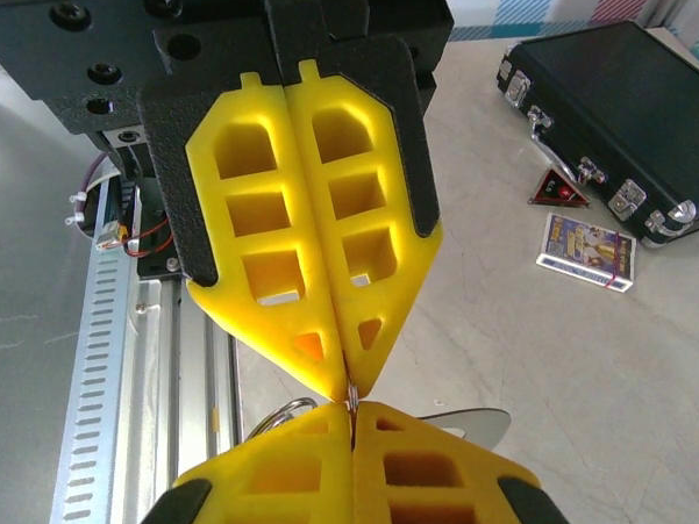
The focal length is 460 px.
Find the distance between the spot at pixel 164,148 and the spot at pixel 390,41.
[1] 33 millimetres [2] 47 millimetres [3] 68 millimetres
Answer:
2
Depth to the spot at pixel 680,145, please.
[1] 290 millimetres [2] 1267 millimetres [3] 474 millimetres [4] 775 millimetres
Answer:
3
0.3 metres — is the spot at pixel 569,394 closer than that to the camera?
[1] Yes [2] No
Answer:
2
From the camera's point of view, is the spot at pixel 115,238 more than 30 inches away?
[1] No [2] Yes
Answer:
1
